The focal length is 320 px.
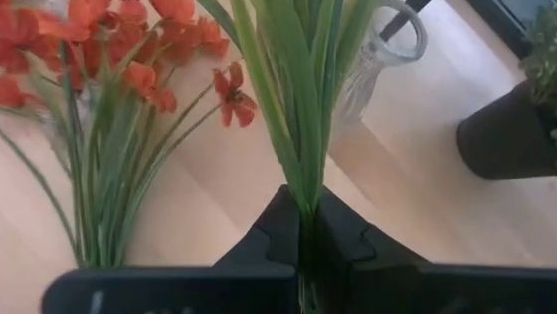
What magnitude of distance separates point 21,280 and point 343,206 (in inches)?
7.11

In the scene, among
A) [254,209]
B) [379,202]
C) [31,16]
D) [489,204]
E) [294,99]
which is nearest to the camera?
[294,99]

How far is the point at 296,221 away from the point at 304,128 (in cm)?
2.6

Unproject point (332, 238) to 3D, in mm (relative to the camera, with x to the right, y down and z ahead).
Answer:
(12, 17, 70)

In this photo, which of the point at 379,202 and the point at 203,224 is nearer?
the point at 203,224

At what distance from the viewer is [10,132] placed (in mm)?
180

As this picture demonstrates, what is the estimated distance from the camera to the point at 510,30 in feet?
1.255

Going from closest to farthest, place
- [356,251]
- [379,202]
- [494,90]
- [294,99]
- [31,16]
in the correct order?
[356,251]
[294,99]
[31,16]
[379,202]
[494,90]

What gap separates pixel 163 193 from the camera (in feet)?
0.668

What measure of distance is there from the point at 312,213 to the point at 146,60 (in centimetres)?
16.4

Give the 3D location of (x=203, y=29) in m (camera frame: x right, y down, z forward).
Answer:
(-0.053, -0.090, 0.222)

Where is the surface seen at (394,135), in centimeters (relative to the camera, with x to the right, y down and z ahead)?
(10.1, -1.9, 28.6)

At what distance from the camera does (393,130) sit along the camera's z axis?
28.8 centimetres

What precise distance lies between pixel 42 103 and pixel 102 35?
2.13 inches

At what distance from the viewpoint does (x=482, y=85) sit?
0.349 meters

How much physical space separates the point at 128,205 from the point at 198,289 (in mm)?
175

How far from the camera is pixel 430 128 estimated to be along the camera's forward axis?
304 millimetres

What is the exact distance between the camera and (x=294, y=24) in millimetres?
83

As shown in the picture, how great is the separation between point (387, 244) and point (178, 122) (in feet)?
0.595

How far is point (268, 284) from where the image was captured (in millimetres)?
34

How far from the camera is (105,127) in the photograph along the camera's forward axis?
182mm

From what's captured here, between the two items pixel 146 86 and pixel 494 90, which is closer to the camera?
pixel 146 86
